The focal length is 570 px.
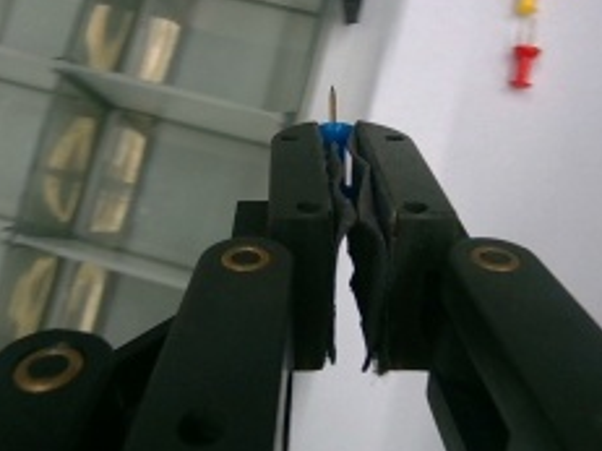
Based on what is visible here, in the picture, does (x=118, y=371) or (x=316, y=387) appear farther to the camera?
(x=316, y=387)

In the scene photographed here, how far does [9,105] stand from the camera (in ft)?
0.625

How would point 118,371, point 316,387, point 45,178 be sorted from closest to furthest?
point 118,371 → point 45,178 → point 316,387

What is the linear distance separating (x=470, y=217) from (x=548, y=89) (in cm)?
5.1

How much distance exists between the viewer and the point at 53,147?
0.514ft

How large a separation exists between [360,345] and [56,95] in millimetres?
119

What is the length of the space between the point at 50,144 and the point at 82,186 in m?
0.030

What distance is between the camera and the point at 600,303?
18.4 cm

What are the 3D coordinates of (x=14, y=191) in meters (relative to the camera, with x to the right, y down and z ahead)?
(-0.097, -0.012, 0.189)

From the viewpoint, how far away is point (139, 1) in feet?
0.617

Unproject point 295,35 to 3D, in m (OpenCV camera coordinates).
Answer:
(-0.002, -0.065, 0.189)

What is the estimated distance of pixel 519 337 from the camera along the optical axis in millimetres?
62

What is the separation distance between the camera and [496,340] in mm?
63

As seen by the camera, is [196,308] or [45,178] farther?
[45,178]

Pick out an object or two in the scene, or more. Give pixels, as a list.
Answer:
- blue pushpin (334, 131)

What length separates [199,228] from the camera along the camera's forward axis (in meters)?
0.187

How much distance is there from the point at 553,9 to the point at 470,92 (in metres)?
0.041

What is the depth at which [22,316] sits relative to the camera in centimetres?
16.0
